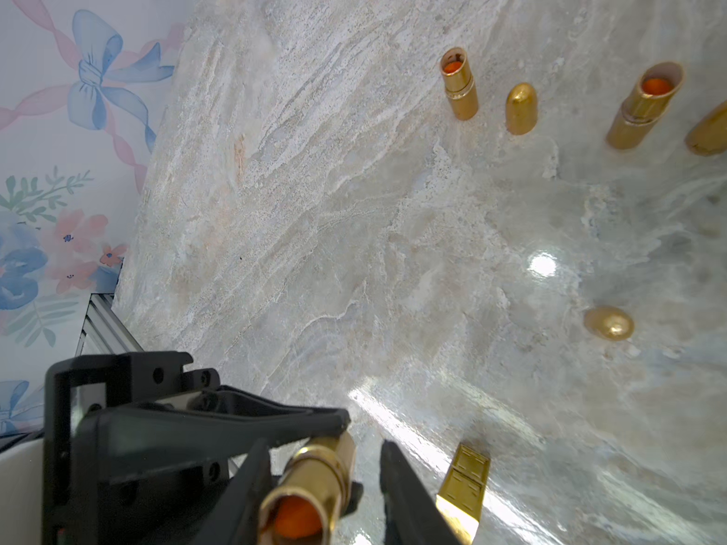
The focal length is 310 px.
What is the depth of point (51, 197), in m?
0.47
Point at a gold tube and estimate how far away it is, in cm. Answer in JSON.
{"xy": [456, 70], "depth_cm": 19.7}
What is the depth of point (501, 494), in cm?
22.4
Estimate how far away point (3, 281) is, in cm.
46.6
